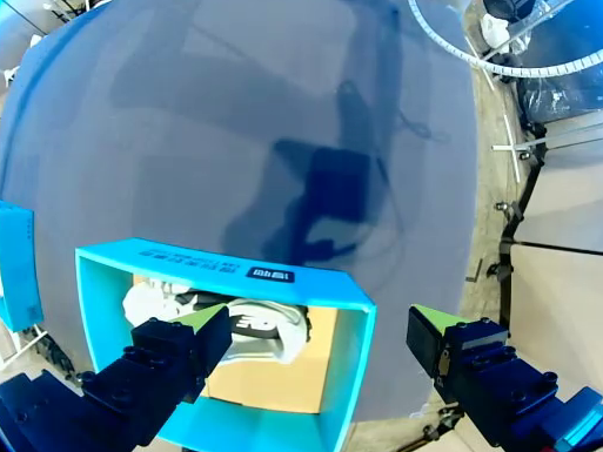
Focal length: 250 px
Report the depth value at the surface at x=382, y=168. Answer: Approx. 36.6 cm
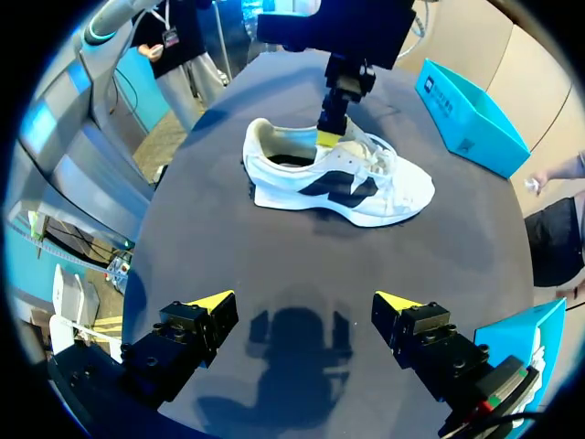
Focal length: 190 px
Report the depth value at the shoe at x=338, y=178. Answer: Approx. 22.0 cm
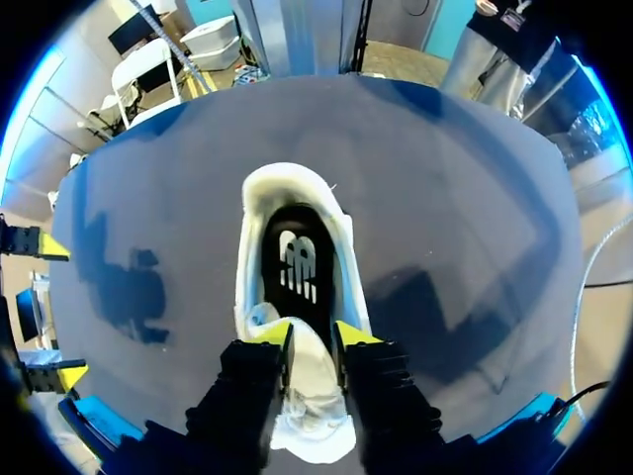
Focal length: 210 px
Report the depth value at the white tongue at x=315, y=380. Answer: Approx. 10.3 cm
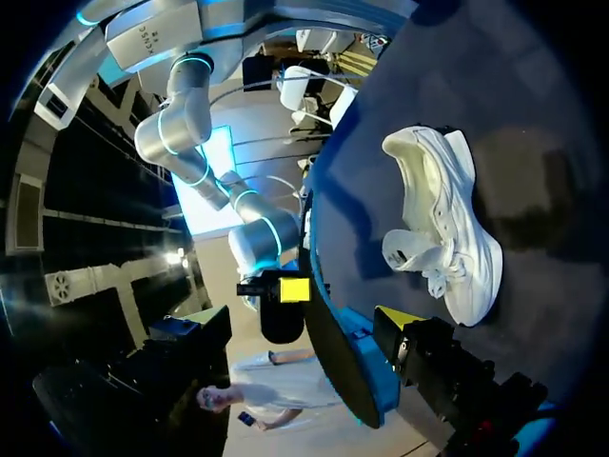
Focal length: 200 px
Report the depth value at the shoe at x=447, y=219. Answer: Approx. 17.4 cm
